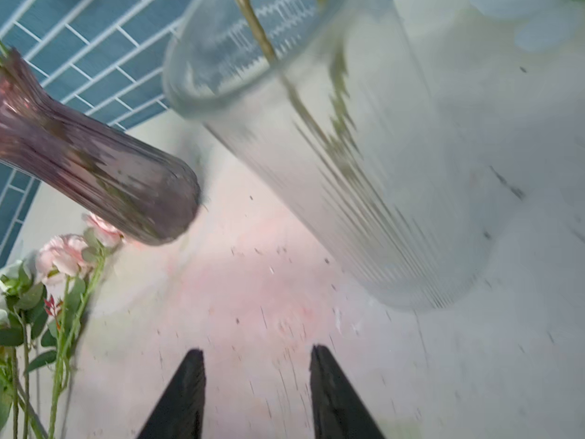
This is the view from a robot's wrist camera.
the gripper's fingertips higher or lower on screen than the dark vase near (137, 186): Lower.
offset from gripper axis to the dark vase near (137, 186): Left by 12 cm / down by 6 cm.
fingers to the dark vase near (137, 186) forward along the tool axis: 23 cm.
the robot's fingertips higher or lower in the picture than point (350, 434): Higher.
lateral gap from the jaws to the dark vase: Left by 12 cm.
